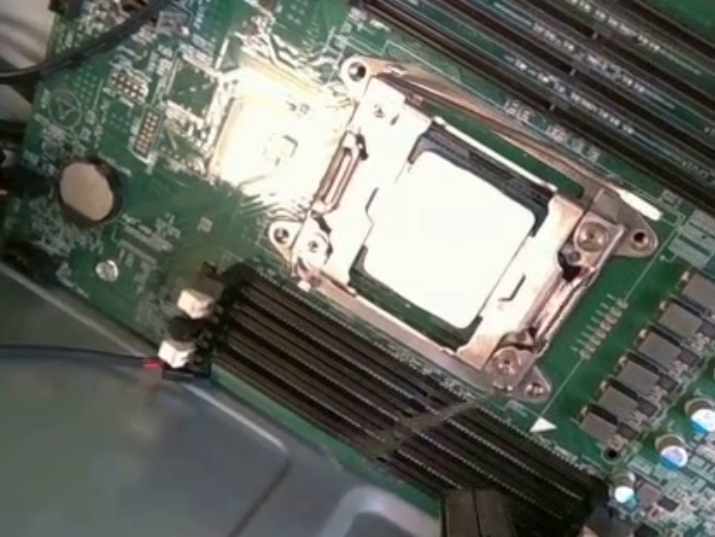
The direct distance between the metal-framed socket at [456, 237] and the green motherboard at [696, 164] works out to 7 centimetres.
Seen from the camera, the spot at pixel [619, 444] lies at a depth of 21 centimetres.
From the lens, the metal-framed socket at [456, 237] is about 20 centimetres away.
